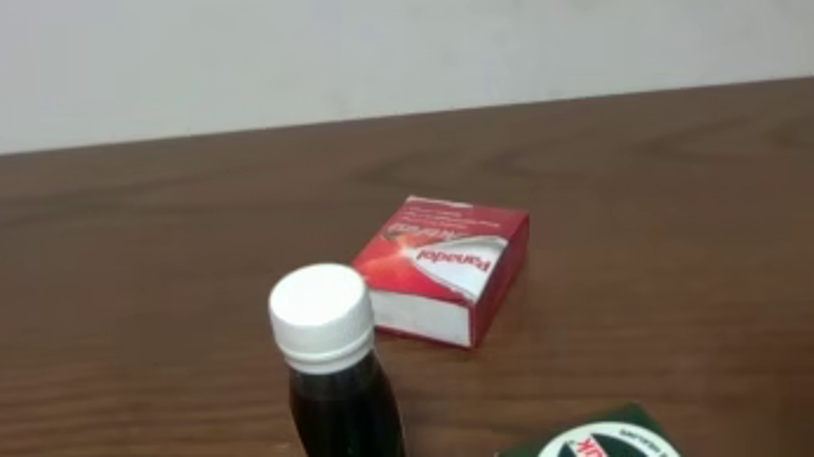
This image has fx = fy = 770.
Can I get the width of the red cardboard ActiFast carton in m? A rough figure will do.
roughly 0.07m

How far away from the viewer does the red cardboard ActiFast carton sit in m? A rough figure will do.
roughly 0.38m

